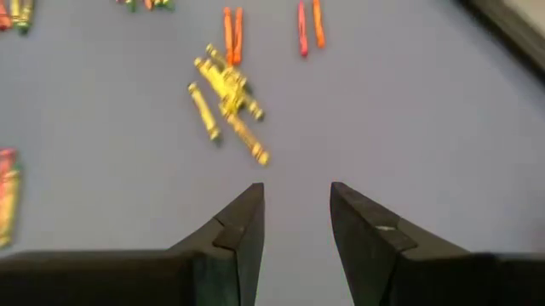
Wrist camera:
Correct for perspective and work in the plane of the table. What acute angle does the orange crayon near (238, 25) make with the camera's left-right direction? 88 degrees.
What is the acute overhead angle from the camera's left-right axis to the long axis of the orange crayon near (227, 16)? 84 degrees.
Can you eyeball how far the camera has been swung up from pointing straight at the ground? 21 degrees.
